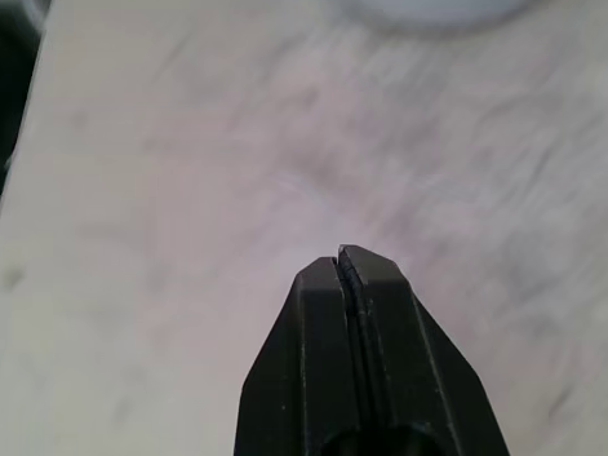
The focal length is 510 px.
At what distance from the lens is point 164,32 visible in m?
0.189

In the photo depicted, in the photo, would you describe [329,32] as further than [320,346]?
Yes

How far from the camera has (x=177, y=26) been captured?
19.0 centimetres

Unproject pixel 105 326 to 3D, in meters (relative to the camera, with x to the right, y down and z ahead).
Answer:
(-0.063, 0.031, 0.160)

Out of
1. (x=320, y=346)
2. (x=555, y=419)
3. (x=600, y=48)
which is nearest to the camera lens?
(x=320, y=346)

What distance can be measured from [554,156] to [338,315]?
0.409 ft

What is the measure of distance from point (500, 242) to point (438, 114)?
4.8 centimetres

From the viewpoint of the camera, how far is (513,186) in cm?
16.3

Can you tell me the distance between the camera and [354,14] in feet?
0.612

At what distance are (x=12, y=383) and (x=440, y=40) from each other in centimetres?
18.3

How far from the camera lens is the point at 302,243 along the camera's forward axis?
0.537 feet

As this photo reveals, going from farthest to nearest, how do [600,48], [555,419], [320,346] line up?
1. [600,48]
2. [555,419]
3. [320,346]

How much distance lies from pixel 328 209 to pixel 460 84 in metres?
0.064

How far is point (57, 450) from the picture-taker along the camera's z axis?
15.0 centimetres

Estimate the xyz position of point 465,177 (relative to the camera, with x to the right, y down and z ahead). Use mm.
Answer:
(52, -16, 166)

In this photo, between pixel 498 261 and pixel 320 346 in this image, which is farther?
pixel 498 261

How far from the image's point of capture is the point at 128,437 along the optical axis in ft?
0.489

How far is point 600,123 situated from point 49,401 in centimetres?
19.7

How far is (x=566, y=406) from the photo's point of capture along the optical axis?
14.2 cm

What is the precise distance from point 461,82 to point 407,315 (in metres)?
0.129

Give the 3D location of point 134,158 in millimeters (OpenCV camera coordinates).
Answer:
(-59, -24, 176)

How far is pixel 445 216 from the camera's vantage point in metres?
0.162

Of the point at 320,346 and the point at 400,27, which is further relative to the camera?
the point at 400,27
